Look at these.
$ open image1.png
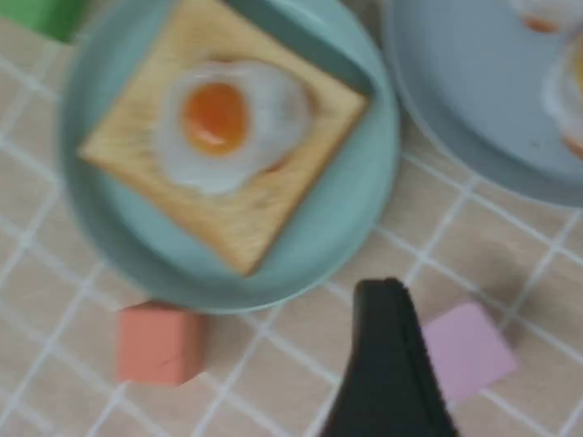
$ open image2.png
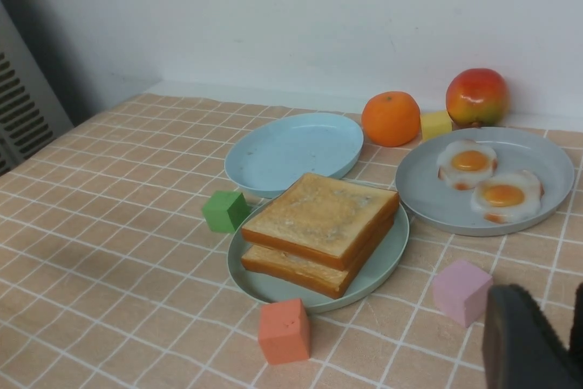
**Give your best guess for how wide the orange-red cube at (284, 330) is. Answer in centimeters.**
4.4 cm

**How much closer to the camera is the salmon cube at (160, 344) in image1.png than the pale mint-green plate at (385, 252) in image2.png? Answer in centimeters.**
11.1 cm

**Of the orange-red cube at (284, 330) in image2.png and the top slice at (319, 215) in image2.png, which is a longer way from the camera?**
the top slice

